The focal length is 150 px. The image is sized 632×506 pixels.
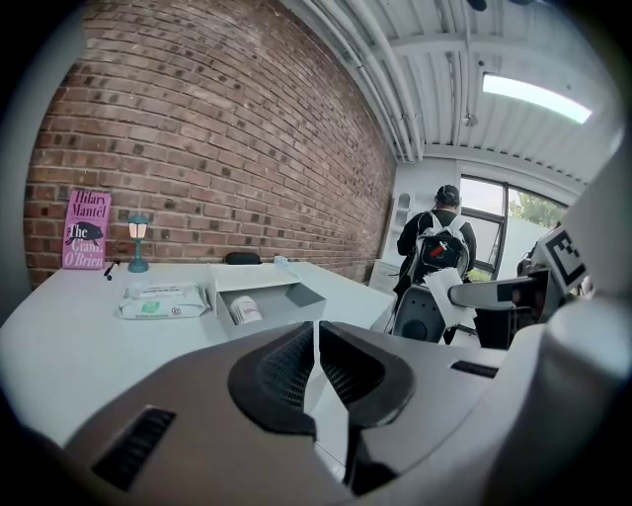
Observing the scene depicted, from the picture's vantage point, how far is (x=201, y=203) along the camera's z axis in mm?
503

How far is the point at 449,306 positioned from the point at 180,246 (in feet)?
2.524

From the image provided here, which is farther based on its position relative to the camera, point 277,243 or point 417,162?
point 417,162

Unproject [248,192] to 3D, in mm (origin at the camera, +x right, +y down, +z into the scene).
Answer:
(-309, -274, 641)

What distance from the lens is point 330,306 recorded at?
46.5cm

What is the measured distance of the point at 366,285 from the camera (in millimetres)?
2346

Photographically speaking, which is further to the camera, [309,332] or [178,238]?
[178,238]

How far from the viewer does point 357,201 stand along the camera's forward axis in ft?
4.822

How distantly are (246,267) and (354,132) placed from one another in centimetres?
146.2

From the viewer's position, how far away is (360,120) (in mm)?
1184

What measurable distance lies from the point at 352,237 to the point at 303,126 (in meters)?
1.110

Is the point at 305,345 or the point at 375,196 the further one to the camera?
the point at 375,196

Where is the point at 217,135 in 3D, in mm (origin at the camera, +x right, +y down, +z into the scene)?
(-397, -473, 460)

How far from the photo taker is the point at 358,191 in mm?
1436

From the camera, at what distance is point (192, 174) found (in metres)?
0.442

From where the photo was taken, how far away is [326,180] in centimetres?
103.0

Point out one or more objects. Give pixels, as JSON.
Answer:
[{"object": "backpack", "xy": [437, 247]}]

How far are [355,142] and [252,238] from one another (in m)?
1.261
